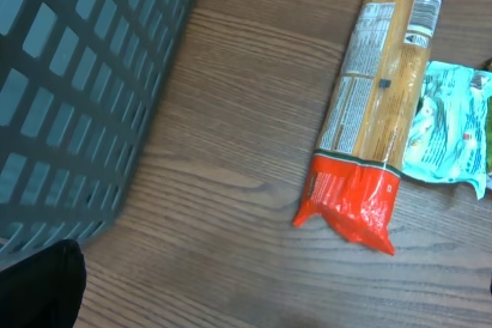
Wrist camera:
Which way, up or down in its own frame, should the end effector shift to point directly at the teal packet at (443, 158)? down
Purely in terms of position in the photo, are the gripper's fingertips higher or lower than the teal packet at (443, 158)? lower
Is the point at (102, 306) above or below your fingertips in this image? below
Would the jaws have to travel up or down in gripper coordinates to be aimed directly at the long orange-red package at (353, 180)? down
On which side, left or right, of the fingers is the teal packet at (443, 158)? right
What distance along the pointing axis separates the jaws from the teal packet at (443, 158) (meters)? ~0.219 meters
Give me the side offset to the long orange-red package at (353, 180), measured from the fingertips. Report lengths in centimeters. right by 6.0 centimeters
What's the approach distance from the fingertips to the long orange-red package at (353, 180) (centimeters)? ~20.1 centimeters
